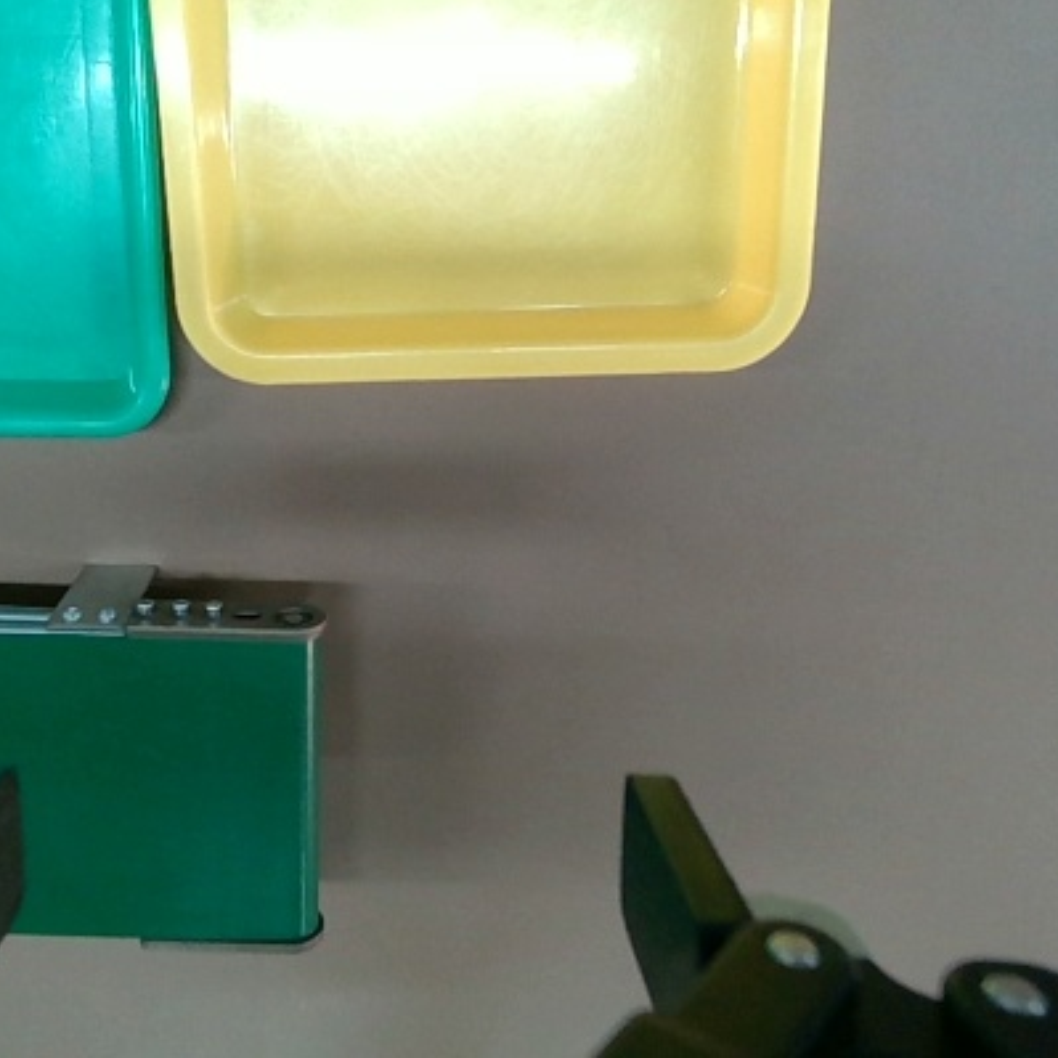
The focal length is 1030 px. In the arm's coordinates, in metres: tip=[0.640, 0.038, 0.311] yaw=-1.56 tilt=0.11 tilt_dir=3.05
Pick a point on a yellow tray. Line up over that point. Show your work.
Yellow tray: pixel (494, 35)
Going straight down, the gripper lands at: (375, 404)
Offset right in the image ≈ 0.053 m
Offset up in the image ≈ 0.158 m
Image right, in the arm's axes = (cos(yaw), sin(yaw)) = (cos(-1.56), sin(-1.56)) = (0.011, -1.000)
Image up, in the arm's axes = (-sin(yaw), cos(yaw)) = (1.000, 0.011)
Move = offset right × image right + offset up × image up = 0.053 × (0.011, -1.000) + 0.158 × (1.000, 0.011) = (0.159, -0.051) m
Target = tip + move = (0.640, 0.038) + (0.159, -0.051) = (0.799, -0.013) m
Distance to move = √(0.159² + (-0.051)²) = 0.167 m
Lined up to begin with (within 0.02 m)? 0.167 ≥ 0.02, so no
